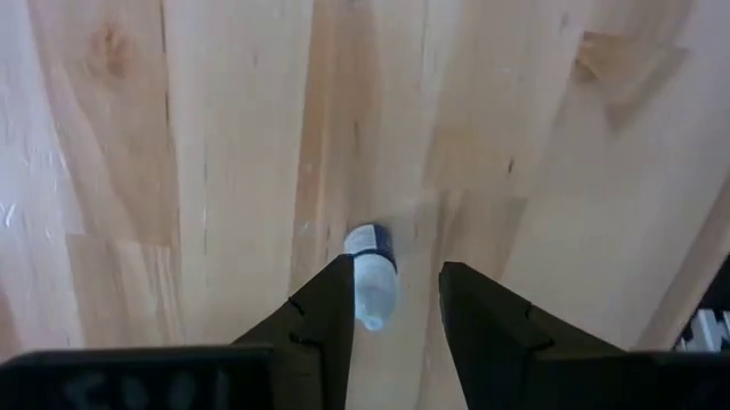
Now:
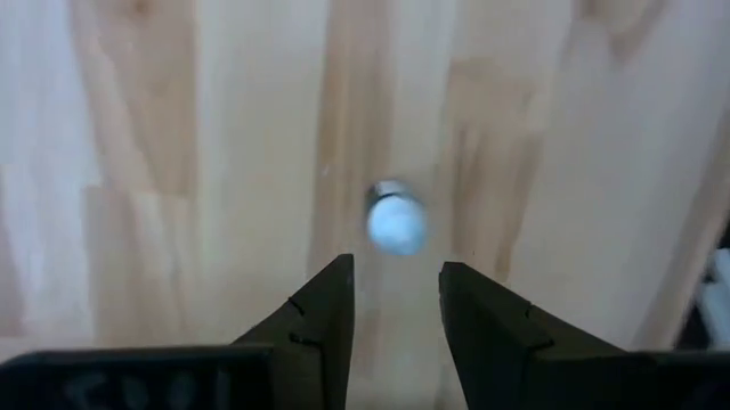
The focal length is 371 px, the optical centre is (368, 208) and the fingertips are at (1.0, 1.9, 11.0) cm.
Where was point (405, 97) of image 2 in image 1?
[387, 158]
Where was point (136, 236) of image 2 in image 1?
[121, 279]
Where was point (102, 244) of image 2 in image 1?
[88, 286]
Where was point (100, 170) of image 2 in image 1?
[82, 219]
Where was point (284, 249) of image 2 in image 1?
[266, 291]
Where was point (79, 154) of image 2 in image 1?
[60, 205]
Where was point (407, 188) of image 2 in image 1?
[389, 240]
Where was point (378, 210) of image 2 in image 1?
[358, 261]
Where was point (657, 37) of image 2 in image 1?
[657, 109]
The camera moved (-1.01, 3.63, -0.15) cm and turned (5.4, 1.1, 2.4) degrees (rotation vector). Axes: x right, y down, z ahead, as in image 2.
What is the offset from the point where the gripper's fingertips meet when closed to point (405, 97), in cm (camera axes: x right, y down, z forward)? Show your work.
In image 1: (387, 158)
Lens distortion: small
With the camera's turn undone = (387, 158) rotated by (-5.4, -1.1, -2.4) degrees = (378, 193)
Shift in y = 193 − 97 = 96 px
Pixels from centre = 193 − 208 = -15 px
Depth = (focal length × move down − pixels from centre × move ahead) / shift = (371 × 3.63 − (-15) × (-0.15)) / 96 = (1346.73 − 2.25) / 96 = 1344.48 / 96 = 14.0 cm
Right of the camera = (x − centre x) × depth / focal length = (405 − 368) × 14.0 / 371 = 1.4 cm
Down from the camera = (y − centre y) × depth / focal length = (97 − 208) × 14.0 / 371 = -4.2 cm
Offset = (right, down, depth) − fingertips = (1.4, -4.2, 14.0) − (1.0, 1.9, 11.0) = (0.4, -6.1, 3.0) cm
Between the fingers? no
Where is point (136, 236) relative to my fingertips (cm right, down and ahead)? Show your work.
In image 1: (121, 279)
Lens distortion: small
With the camera's turn undone = (121, 279) rotated by (-5.4, -1.1, -2.4) degrees = (108, 328)
Shift in y = 328 − 236 = 92 px
Pixels from centre = 328 − 208 = 120 px
Depth = (focal length × move down − pixels from centre × move ahead) / shift = (371 × 3.63 − 120 × (-0.15)) / 92 = (1346.73 − (-18)) / 92 = 1364.73 / 92 = 14.8 cm
Right of the camera = (x − centre x) × depth / focal length = (136 − 368) × 14.8 / 371 = -9.3 cm
Down from the camera = (y − centre y) × depth / focal length = (236 − 208) × 14.8 / 371 = 1.1 cm
Offset = (right, down, depth) − fingertips = (-9.3, 1.1, 14.8) − (1.0, 1.9, 11.0) = (-10.3, -0.8, 3.8) cm
Between the fingers? no
